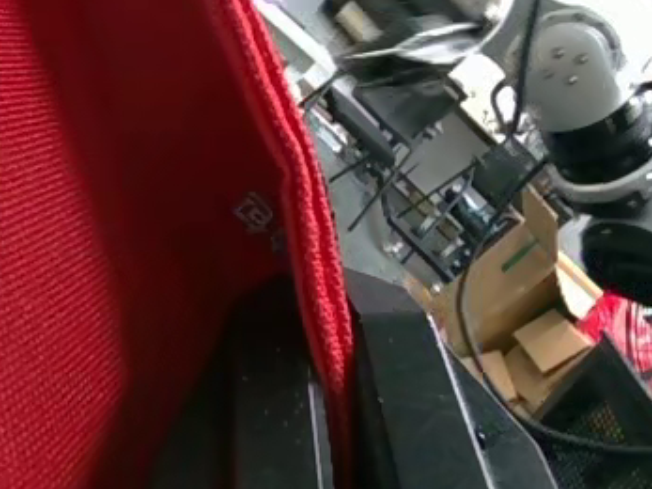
| the spot at (124, 457) vs the spot at (265, 459) nearer camera | the spot at (265, 459) |
| true distance the spot at (124, 457) to the spot at (634, 209) | 37.1 cm |
| the spot at (175, 444) compared to the spot at (29, 66), nearer | the spot at (175, 444) |
